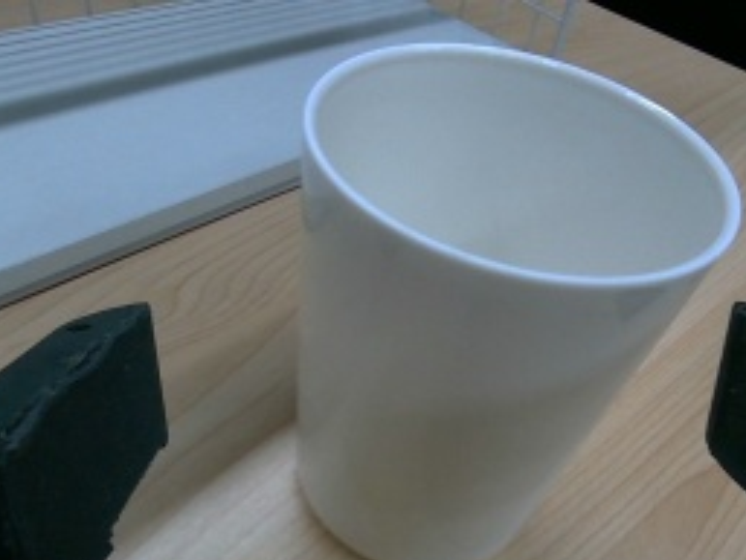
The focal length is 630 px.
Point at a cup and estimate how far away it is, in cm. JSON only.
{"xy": [486, 291], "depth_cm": 8.8}
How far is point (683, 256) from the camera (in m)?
0.115
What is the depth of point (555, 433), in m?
0.117
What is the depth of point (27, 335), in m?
0.188
